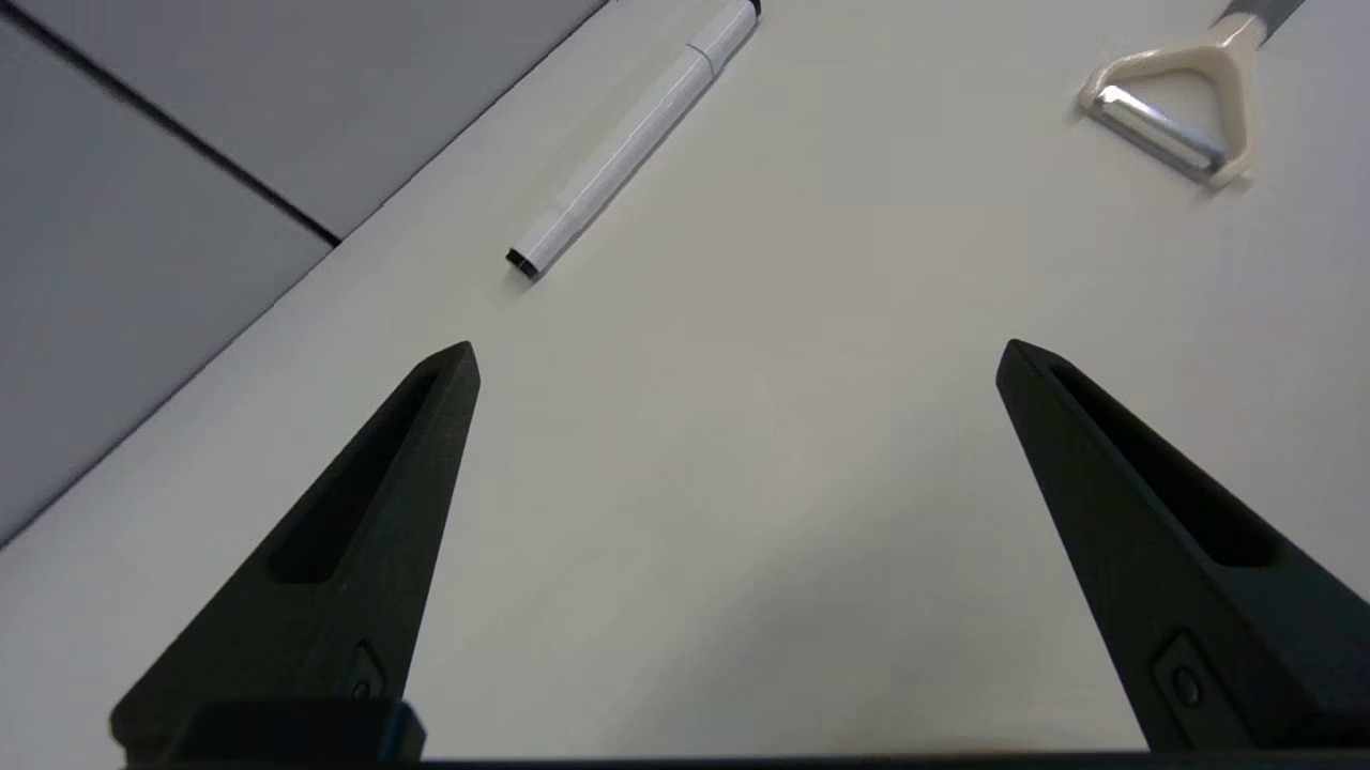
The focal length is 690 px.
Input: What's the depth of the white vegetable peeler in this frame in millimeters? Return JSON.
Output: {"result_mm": 264}
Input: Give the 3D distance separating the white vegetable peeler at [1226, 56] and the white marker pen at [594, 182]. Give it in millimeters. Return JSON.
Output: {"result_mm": 250}
